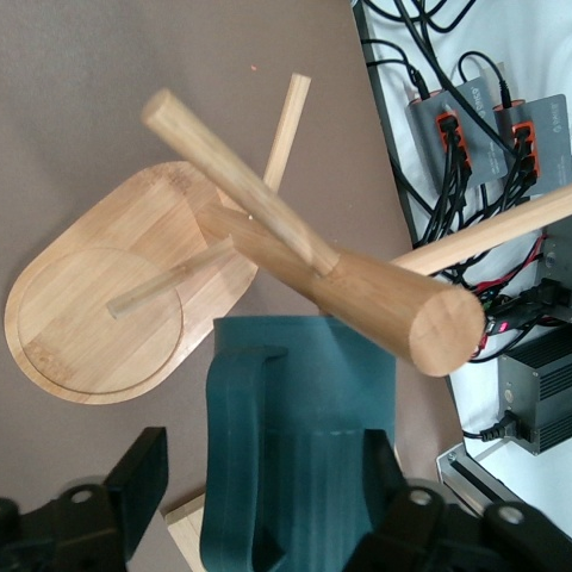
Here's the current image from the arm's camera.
Estimate the left/right move needed to align the gripper with the thick post @ <384, 298>. Roughly is fine. Say it as you would aloud.

four centimetres right

Give the end-effector-frame move to the cup @ <306, 393>, all three parts. Roughly is fine. Say it as you would aloud.

one centimetre right, three centimetres up, zero centimetres back

For this image, determine the depth of the thick post @ <384, 298>. Roughly is fine. Say it as you would aloud.

thirteen centimetres

Camera frame question: should the TCP go up or down to point at the thick post @ <384, 298>?

up

